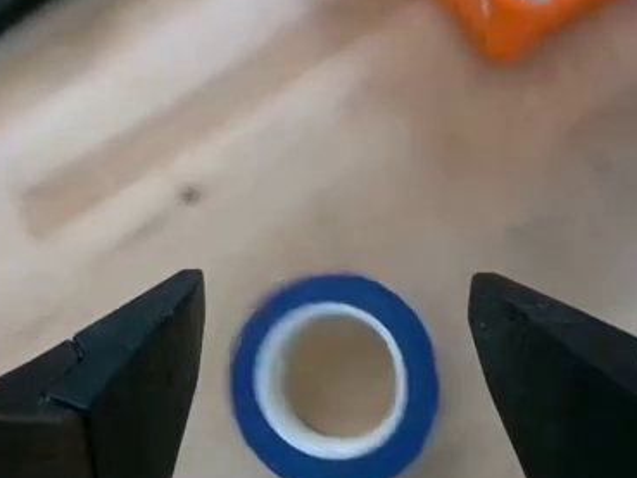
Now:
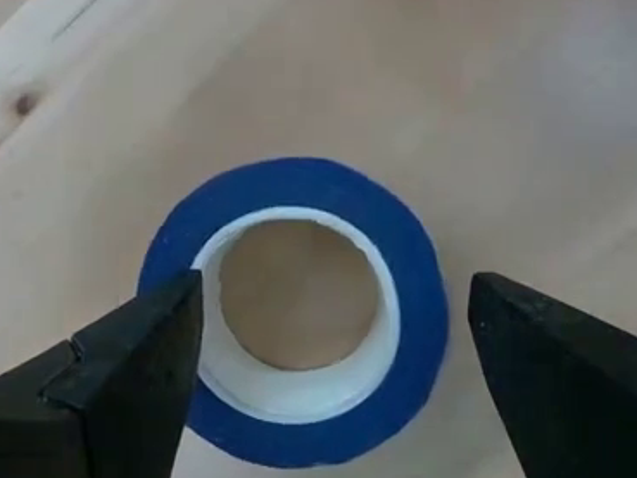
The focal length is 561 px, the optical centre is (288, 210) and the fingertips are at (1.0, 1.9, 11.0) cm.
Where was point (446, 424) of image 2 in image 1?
out of view
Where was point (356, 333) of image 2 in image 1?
[376, 416]
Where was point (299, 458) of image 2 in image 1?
out of view
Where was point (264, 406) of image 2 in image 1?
[306, 445]
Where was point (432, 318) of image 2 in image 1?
[427, 398]
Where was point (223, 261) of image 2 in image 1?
[292, 342]
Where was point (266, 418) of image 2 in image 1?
[306, 450]
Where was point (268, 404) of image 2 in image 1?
[309, 445]
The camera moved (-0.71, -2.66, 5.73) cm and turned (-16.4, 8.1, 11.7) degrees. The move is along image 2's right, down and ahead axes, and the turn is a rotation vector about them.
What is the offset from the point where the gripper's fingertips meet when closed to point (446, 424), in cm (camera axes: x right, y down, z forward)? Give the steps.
In image 1: out of view, so can't triangulate
Estimated depth ≈ 13.0 cm
Right of the camera = (x − centre x) × depth ÷ focal length = (446 − 288) × 13.0 ÷ 561 = 3.7 cm
Down from the camera = (y − centre y) × depth ÷ focal length = (424 − 210) × 13.0 ÷ 561 = 5.0 cm
Offset = (right, down, depth) − fingertips = (3.7, 5.0, 13.0) − (1.0, 1.9, 11.0) = (2.7, 3.1, 2.0) cm
If I closed now, would that point be between the fingertips? no
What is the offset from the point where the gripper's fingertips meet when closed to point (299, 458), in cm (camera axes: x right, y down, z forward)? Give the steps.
In image 1: out of view, so can't triangulate
Estimated depth ≈ 10.7 cm
Right of the camera = (x − centre x) × depth ÷ focal length = (299 − 288) × 10.7 ÷ 561 = 0.2 cm
Down from the camera = (y − centre y) × depth ÷ focal length = (458 − 210) × 10.7 ÷ 561 = 4.7 cm
Offset = (right, down, depth) − fingertips = (0.2, 4.7, 10.7) − (1.0, 1.9, 11.0) = (-0.8, 2.8, -0.3) cm
If I closed now, would that point be between the fingertips? no
